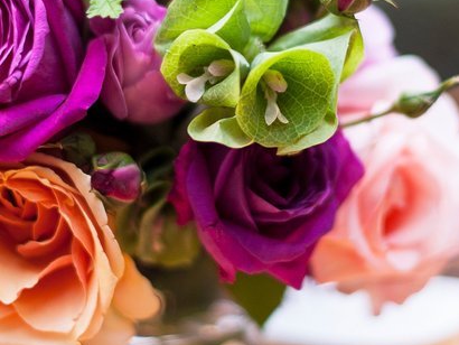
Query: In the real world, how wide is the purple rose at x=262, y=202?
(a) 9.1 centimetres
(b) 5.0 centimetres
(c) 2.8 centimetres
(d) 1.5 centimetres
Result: b
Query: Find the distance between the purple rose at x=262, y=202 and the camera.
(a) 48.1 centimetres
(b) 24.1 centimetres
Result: a
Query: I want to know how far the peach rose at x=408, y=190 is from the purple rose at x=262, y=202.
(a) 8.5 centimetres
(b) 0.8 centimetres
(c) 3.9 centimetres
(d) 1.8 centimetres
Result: a
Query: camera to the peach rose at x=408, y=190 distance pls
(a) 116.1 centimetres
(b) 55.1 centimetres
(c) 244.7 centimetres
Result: b
